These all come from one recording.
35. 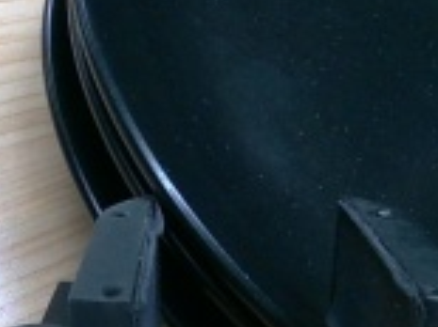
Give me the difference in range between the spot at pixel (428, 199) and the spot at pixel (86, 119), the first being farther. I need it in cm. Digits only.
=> 6.2
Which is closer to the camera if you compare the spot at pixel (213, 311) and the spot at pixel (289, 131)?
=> spot at pixel (213, 311)
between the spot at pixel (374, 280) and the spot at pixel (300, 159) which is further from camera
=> spot at pixel (300, 159)
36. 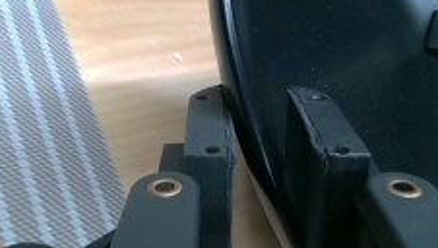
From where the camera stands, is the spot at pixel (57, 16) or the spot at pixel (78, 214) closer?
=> spot at pixel (78, 214)
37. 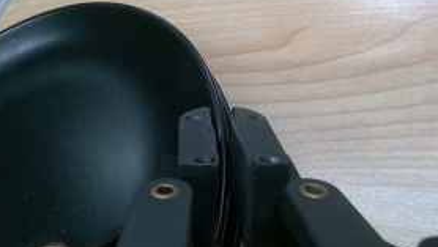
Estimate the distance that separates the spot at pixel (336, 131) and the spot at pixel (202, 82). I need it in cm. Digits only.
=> 7.0
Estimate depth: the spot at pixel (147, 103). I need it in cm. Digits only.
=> 16.2
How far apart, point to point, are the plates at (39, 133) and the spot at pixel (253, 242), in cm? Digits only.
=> 14.7
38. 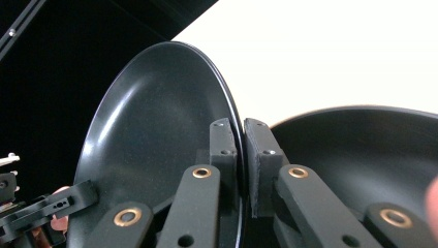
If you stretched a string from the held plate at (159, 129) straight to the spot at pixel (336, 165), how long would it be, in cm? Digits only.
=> 13.8
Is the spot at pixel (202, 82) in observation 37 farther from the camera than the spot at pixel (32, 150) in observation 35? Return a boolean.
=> False
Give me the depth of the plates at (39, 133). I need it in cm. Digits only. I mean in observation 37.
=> 18.0
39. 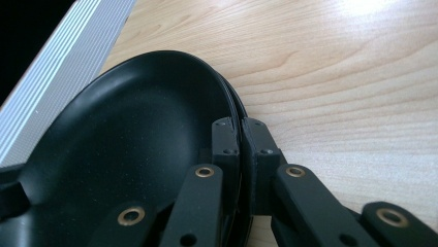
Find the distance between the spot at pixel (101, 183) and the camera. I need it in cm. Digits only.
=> 18.4
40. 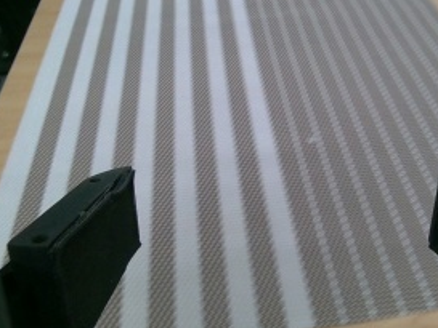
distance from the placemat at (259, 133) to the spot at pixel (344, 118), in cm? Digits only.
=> 5.2
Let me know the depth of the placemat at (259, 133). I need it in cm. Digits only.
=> 20.0
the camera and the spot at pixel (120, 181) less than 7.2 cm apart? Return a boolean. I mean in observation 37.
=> False
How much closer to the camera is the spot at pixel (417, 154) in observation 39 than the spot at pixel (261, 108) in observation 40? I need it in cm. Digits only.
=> 9.8
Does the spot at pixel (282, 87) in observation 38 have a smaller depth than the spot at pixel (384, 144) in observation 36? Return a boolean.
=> False
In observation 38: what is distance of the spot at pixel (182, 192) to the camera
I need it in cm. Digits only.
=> 6.0
